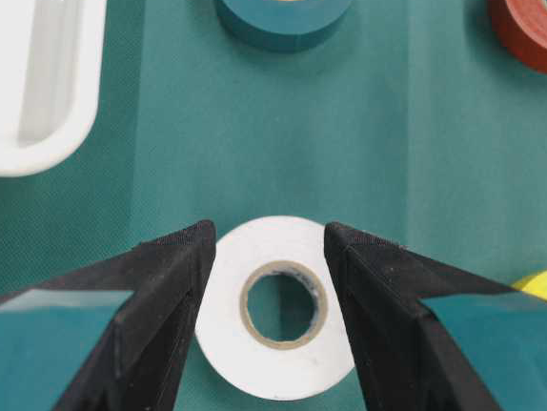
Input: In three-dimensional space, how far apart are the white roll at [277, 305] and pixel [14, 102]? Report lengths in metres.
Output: ~0.16 m.
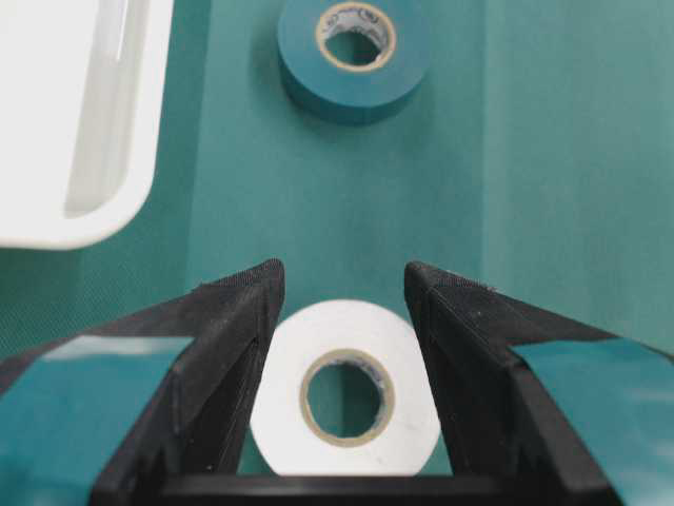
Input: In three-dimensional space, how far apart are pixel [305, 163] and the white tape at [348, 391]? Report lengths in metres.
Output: ~0.10 m.
